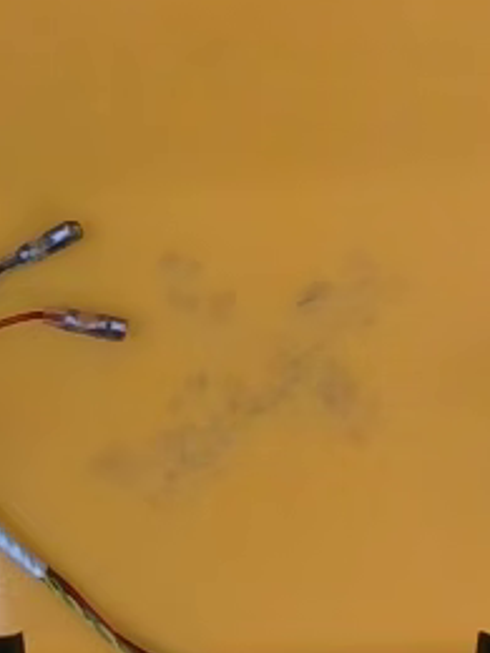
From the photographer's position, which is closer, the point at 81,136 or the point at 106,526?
the point at 81,136

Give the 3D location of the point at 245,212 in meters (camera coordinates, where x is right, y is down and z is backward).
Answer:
(0.000, -0.030, -0.256)

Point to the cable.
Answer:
[11,548]

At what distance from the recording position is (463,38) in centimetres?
23.8

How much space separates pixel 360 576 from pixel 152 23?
169mm

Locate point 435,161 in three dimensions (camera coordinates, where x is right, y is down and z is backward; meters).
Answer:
(0.049, -0.042, -0.250)

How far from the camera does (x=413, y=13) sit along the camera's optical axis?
0.235 metres

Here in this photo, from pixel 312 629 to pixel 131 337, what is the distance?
107 mm

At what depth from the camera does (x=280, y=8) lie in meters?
0.234

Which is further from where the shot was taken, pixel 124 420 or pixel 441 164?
pixel 124 420

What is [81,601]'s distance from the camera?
30.3 cm

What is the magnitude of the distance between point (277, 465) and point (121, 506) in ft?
0.150

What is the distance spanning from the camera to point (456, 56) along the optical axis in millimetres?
239

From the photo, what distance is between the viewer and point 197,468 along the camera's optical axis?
0.286m

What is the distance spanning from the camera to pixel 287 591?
30.3cm

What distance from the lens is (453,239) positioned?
0.850 ft

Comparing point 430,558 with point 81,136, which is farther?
point 430,558

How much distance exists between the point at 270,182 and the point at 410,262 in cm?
4.3
